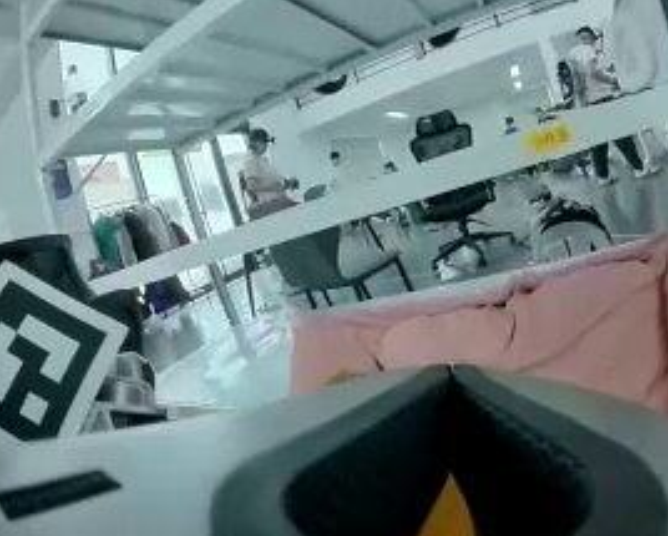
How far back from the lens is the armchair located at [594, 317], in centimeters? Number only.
36.7
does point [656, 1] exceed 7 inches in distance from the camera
yes
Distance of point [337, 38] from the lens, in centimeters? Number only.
93.3
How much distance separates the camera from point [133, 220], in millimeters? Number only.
4745
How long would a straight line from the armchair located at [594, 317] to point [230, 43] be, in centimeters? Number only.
89.3
